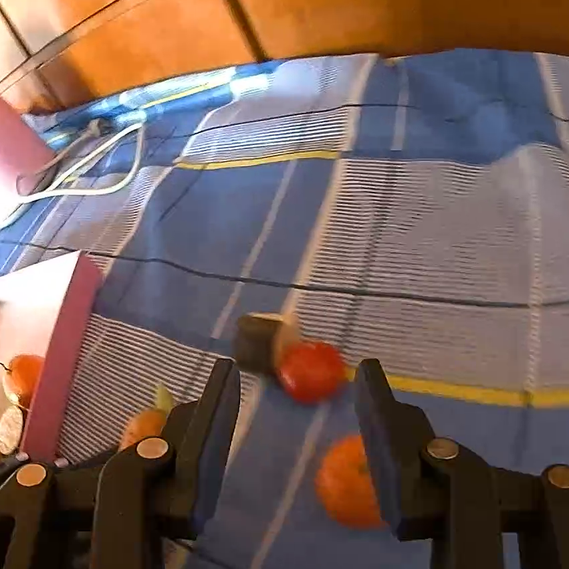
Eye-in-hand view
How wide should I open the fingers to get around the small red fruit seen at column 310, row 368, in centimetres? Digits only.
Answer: 3.0
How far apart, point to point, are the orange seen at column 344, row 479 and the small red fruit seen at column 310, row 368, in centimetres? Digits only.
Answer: 5.8
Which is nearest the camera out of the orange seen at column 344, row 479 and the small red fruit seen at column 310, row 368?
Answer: orange
